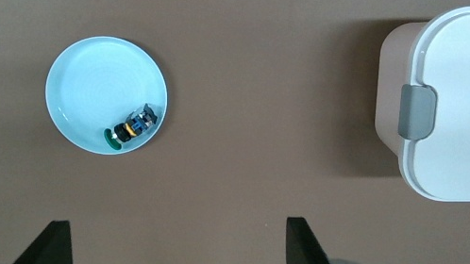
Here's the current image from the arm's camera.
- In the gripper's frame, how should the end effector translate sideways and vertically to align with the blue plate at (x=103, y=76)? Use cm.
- Move 14.4 centimetres to the left and 4.4 centimetres up.
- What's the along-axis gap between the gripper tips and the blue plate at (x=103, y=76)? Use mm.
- That'd be 400 millimetres.
